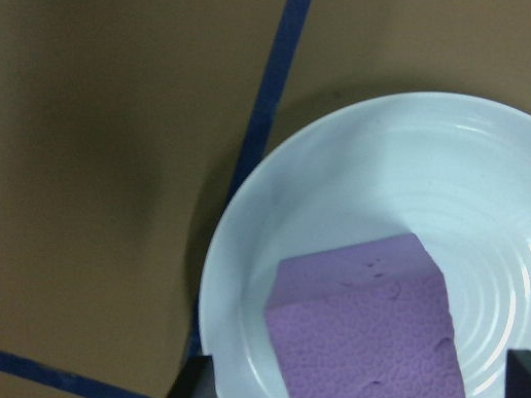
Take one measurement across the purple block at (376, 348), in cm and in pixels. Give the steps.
Actual size ≈ 5.9 cm
Opposite edges: (280, 368), (452, 333)
Size in the image = sqrt((452 - 280)^2 + (368 - 333)^2) = 176 px
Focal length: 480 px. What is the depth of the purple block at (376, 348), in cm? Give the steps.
Depth = focal length * actual size / size in the image = 480 * 5.9 / 176 = 16.1 cm
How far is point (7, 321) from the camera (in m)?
0.23
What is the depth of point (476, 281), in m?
0.22
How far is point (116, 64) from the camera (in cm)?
21.5
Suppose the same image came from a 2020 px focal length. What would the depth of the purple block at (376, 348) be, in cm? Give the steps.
Depth = focal length * actual size / size in the image = 2020 * 5.9 / 176 = 67.7 cm
